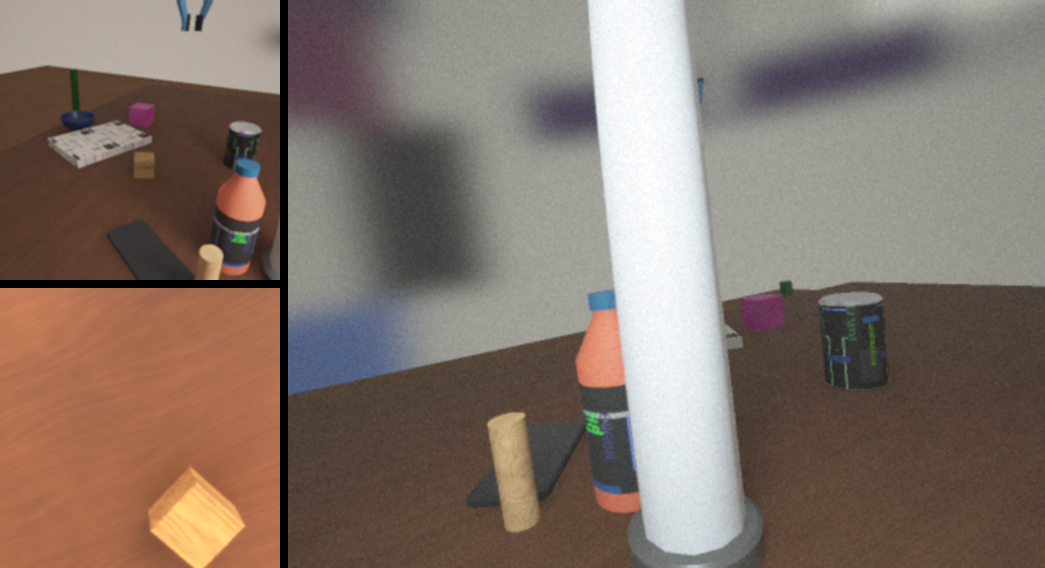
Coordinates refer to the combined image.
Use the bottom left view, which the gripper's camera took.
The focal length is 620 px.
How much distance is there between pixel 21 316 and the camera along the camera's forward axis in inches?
17.83

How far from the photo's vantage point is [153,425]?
470 mm

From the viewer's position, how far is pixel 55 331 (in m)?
0.46

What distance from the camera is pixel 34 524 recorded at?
48.4 centimetres

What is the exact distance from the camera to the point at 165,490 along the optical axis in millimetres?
480

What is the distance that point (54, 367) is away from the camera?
1.511ft

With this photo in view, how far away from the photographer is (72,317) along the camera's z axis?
1.489 ft

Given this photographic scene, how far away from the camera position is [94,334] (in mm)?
456
